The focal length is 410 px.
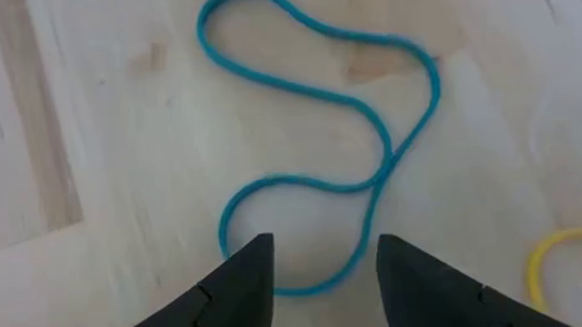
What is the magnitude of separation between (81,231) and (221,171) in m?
0.042

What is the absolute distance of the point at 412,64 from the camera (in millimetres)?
128

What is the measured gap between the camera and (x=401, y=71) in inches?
5.02

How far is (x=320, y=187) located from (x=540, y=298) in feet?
0.225

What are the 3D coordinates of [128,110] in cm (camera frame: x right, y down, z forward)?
(-4.9, -1.6, 12.1)

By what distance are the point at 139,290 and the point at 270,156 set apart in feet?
0.169

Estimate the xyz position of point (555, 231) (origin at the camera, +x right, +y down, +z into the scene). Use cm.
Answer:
(7.6, 2.0, 11.5)

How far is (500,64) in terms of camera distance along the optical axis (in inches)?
5.09

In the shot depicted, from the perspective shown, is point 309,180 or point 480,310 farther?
point 309,180

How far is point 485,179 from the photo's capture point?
11.9 centimetres

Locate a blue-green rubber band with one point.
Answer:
(389,157)

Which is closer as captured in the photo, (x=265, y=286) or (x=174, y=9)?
(x=265, y=286)

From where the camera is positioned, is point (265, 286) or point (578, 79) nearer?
point (265, 286)

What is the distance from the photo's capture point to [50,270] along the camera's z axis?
10.8cm

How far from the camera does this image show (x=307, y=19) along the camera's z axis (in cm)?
13.1

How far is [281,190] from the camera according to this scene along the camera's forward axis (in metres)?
0.116

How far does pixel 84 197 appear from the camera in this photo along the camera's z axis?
11.4 cm

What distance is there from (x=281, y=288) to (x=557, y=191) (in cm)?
8.6
